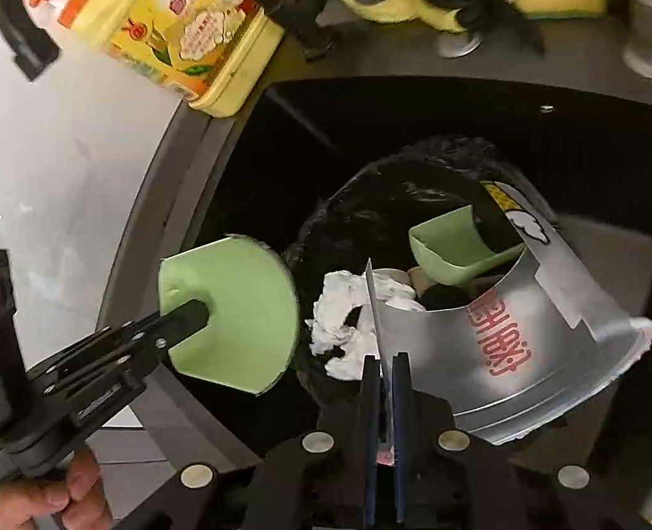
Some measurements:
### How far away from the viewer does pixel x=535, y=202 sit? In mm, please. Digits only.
235

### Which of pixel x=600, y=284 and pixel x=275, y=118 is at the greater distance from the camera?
pixel x=275, y=118

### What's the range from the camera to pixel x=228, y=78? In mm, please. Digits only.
347

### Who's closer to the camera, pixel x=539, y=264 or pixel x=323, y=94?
pixel x=539, y=264

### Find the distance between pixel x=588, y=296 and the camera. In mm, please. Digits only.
135

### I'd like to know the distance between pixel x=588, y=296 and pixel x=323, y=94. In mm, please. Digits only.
295

